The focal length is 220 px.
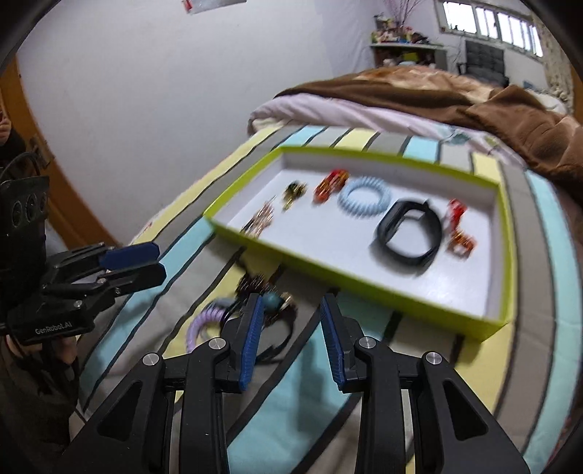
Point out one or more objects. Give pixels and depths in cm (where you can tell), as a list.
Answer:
- purple coil band (200, 324)
- black wristband (409, 233): 17.7 cm
- light blue coil band (365, 191)
- green-rimmed white tray (400, 302): 12.5 cm

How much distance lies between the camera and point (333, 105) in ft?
1.738

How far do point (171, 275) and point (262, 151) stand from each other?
25.5cm

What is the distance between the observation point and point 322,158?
10.41 inches

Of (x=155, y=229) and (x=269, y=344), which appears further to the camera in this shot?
(x=155, y=229)

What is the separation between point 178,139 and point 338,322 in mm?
1334

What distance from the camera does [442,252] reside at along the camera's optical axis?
0.510ft

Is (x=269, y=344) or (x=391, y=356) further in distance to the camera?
(x=269, y=344)

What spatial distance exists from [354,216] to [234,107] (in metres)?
1.336

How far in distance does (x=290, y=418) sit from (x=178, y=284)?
171 mm

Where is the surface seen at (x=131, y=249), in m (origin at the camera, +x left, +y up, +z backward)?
(0.140, -0.004, -0.163)

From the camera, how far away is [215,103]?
42.78 inches

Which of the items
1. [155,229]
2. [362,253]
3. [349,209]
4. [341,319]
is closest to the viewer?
[341,319]

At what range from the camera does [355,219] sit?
20.4cm

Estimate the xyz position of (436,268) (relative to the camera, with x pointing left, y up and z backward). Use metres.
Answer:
(-0.116, -0.019, -0.149)

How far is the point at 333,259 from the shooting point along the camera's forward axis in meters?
0.183

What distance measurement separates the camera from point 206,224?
10.63 inches

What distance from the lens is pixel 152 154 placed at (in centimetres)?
100.4
